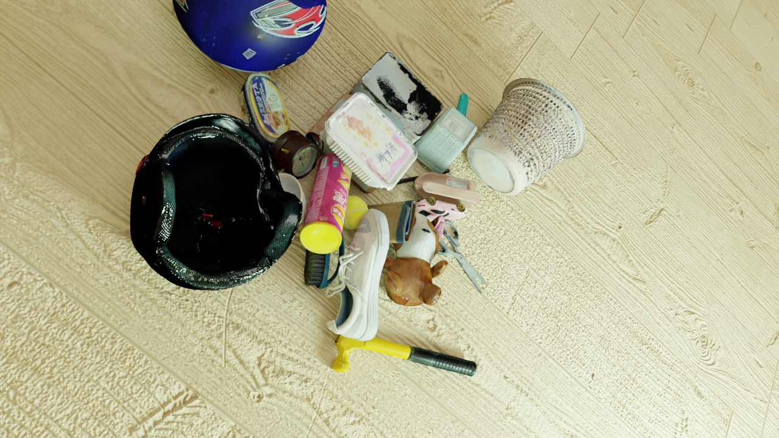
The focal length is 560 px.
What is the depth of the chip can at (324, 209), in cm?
101.9
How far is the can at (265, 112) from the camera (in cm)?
107.0
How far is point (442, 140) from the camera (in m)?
1.153
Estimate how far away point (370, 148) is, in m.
1.036
